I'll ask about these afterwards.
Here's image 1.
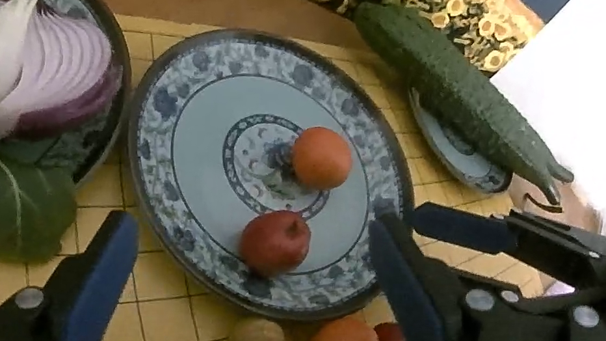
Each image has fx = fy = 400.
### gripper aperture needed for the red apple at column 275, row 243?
3.3 cm.

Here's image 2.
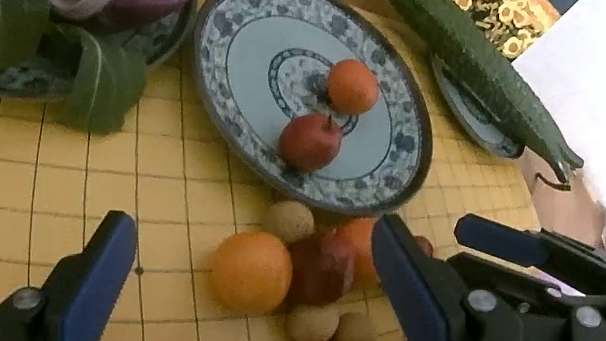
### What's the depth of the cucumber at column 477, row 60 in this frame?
30.5 cm.

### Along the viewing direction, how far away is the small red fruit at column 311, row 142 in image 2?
19.4 cm.

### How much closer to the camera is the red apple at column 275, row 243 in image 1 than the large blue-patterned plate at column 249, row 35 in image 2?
8.6 cm.

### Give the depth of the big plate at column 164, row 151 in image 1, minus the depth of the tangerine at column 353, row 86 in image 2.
-4.2 cm.

